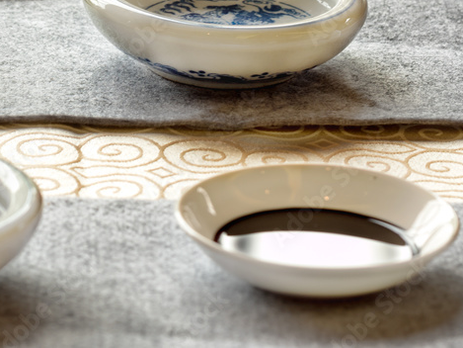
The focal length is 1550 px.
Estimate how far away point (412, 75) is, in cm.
58.7
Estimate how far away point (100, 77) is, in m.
0.570
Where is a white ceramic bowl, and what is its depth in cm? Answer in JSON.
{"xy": [317, 195], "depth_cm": 47.6}
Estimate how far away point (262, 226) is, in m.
0.464
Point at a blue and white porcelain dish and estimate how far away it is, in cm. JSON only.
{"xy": [223, 11], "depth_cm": 58.7}
